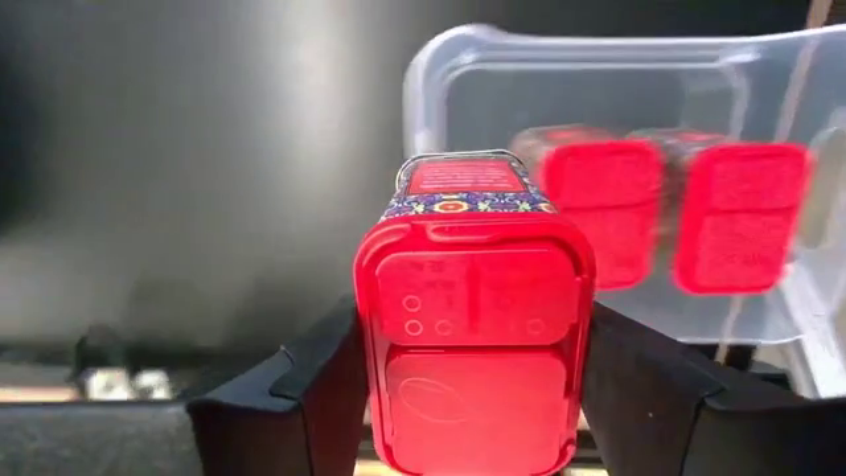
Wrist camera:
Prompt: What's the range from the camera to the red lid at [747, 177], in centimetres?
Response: 17.6cm

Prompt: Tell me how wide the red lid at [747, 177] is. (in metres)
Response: 0.049m

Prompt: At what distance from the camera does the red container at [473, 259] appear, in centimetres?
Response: 8.2cm

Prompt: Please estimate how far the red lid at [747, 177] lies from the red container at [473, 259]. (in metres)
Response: 0.159m

